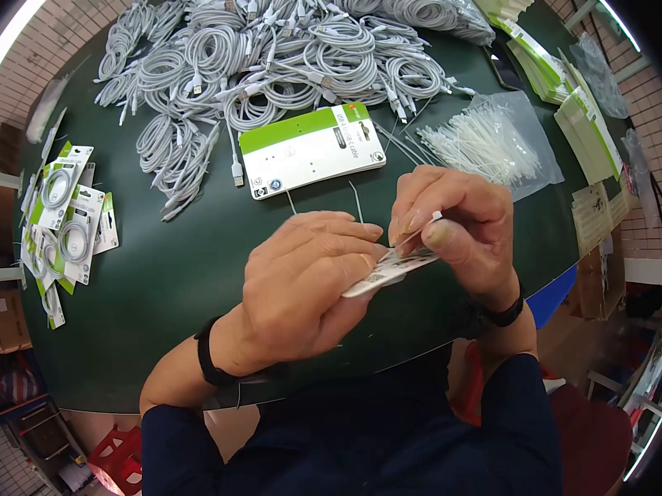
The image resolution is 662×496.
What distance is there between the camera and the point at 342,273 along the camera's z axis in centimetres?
13.0

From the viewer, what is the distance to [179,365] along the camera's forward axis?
22.5 centimetres

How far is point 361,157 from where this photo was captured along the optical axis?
31.8 cm

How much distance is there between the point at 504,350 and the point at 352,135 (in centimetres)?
34.4

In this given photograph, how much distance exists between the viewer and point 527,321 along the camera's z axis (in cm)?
25.0

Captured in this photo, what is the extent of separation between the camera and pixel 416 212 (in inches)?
5.55

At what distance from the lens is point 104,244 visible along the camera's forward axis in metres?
0.320

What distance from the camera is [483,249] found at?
0.153 meters

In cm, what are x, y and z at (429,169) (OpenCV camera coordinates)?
(6.5, -5.2, 15.4)

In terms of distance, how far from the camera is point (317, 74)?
284 millimetres

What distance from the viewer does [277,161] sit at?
31.7 centimetres

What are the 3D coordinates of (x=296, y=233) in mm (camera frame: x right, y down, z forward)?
(-22, -10, 167)

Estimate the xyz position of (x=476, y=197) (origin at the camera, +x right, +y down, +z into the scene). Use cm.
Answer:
(8.7, -3.1, 13.4)
